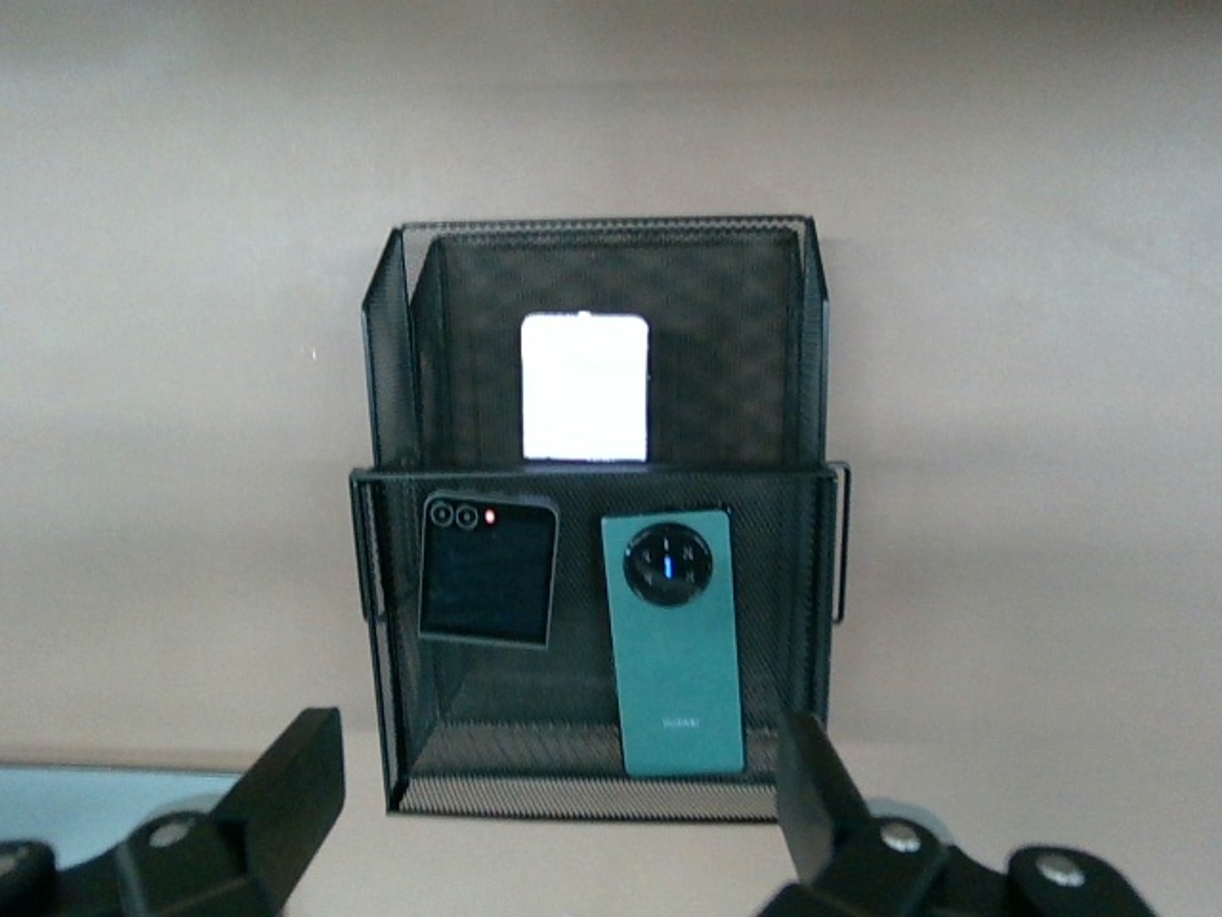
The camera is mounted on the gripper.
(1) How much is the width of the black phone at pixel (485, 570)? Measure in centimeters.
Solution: 6.9 cm
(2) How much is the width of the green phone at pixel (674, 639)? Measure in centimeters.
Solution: 6.6 cm
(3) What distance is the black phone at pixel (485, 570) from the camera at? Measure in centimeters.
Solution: 40.3 cm
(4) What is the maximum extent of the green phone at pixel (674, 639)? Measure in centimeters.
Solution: 15.1 cm
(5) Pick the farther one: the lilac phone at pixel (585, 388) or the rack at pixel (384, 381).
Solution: the lilac phone
